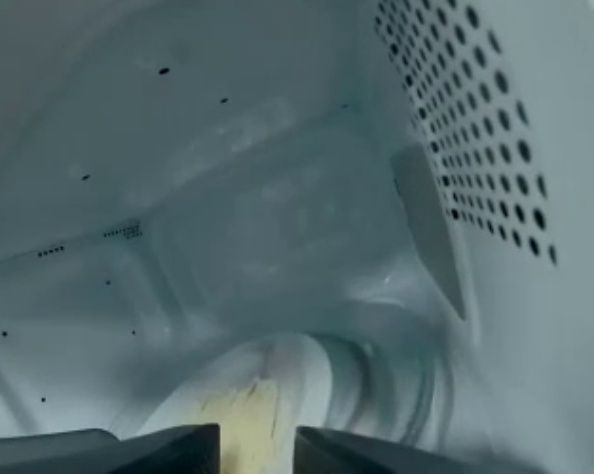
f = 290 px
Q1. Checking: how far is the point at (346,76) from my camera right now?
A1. The point at (346,76) is at a depth of 17.5 cm.

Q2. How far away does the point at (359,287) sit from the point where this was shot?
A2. The distance from the camera to the point at (359,287) is 28.3 cm.

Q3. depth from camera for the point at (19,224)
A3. The point at (19,224) has a depth from the camera of 14.8 cm.

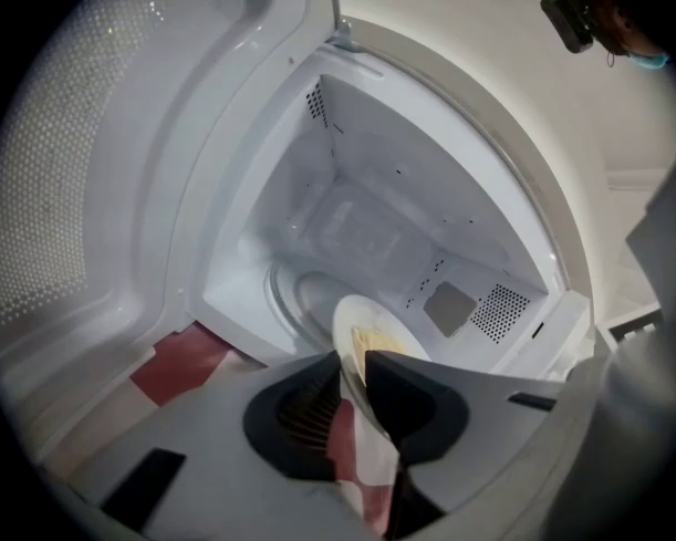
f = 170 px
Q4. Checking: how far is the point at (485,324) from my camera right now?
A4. The point at (485,324) is at a depth of 15.9 cm.

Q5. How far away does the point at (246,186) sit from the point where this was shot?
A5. The distance from the camera to the point at (246,186) is 9.1 cm.

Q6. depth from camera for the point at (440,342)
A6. The point at (440,342) has a depth from the camera of 20.9 cm.

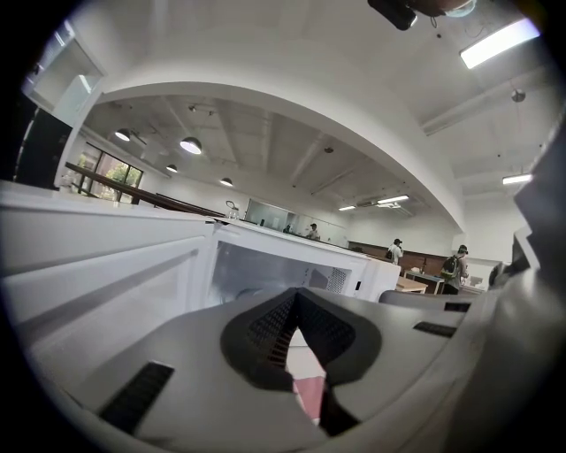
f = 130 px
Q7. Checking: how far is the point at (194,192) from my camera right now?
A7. The point at (194,192) is at a depth of 431.0 cm.

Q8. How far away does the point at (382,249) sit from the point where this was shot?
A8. The distance from the camera to the point at (382,249) is 411.9 cm.

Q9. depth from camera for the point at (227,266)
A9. The point at (227,266) has a depth from the camera of 41.3 cm.

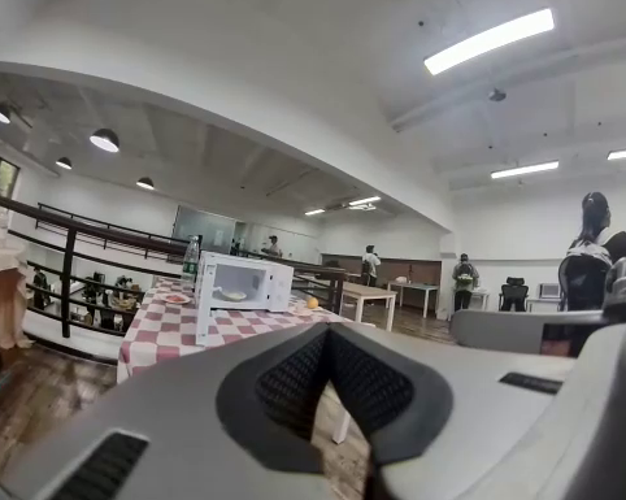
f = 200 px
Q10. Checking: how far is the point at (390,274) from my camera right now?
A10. The point at (390,274) is at a depth of 560.8 cm.

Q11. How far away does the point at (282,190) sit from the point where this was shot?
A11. The distance from the camera to the point at (282,190) is 525.2 cm.

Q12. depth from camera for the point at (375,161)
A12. The point at (375,161) has a depth from the camera of 250.1 cm.

